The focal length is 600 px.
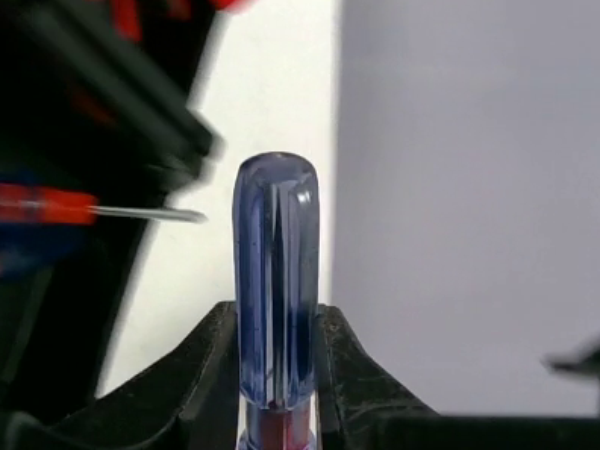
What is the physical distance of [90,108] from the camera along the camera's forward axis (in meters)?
0.195

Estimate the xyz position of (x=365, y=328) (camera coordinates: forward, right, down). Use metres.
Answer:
(0.737, 0.082, 0.129)

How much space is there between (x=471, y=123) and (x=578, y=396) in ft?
1.077

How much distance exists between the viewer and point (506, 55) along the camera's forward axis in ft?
1.930

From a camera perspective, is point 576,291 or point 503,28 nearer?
point 503,28

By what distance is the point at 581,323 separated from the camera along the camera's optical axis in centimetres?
63.2

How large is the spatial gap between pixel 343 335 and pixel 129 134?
125mm

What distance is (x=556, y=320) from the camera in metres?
0.642

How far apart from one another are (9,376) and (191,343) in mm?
189

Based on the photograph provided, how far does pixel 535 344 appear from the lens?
2.161 feet

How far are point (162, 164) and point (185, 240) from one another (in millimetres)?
155

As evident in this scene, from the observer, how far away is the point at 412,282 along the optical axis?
69.6cm

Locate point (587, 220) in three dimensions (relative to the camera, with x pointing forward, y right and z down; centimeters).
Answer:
(60.1, 29.1, -0.4)

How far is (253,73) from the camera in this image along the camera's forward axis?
1.429ft

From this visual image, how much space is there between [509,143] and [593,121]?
7.9 cm

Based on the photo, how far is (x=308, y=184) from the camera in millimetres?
124

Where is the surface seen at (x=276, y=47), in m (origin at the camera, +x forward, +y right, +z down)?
(0.465, -0.018, -0.136)

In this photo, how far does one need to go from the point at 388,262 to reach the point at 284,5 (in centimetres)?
33.9

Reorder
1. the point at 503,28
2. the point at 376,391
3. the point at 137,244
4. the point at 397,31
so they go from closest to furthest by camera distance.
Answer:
1. the point at 376,391
2. the point at 137,244
3. the point at 503,28
4. the point at 397,31

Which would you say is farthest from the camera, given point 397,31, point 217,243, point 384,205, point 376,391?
point 384,205

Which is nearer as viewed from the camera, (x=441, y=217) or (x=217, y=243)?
(x=217, y=243)

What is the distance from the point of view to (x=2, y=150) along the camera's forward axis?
24.2cm

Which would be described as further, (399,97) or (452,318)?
(452,318)
